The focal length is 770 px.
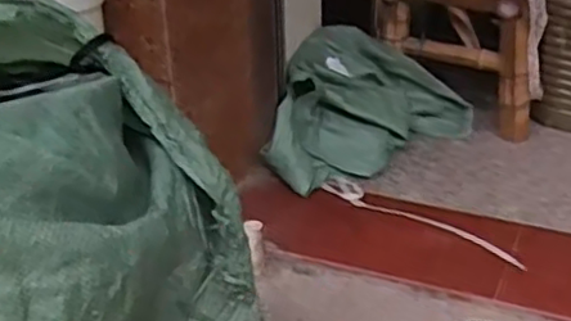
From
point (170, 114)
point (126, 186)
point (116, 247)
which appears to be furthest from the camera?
point (170, 114)

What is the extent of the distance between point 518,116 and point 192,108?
1.977 ft

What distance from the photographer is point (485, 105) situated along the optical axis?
1.538 metres

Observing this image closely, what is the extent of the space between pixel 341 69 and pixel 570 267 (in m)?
0.574

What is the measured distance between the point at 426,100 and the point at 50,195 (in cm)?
102.6

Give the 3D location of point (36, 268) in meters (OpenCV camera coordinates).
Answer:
(-0.162, 0.072, 0.530)

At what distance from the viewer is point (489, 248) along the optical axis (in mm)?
1111

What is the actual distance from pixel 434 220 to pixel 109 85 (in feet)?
2.118

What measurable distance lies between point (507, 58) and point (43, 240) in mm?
1021

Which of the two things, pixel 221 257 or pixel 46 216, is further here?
pixel 221 257

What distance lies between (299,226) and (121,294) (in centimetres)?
71.2

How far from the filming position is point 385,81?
4.904ft

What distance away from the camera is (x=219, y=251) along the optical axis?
71.1cm

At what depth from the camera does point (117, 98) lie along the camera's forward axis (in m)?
0.695

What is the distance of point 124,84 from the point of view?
698mm

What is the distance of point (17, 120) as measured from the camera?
0.574m

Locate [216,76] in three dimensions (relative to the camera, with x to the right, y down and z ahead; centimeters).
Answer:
(-10.2, -12.7, 119.9)

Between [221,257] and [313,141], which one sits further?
[313,141]

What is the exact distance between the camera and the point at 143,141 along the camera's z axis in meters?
0.738

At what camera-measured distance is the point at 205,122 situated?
3.989ft

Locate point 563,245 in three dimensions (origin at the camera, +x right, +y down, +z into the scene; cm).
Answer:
(41.9, 12.8, 112.3)

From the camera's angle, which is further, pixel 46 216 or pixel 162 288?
pixel 162 288

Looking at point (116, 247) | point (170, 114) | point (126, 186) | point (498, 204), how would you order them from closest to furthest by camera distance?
point (116, 247)
point (126, 186)
point (170, 114)
point (498, 204)
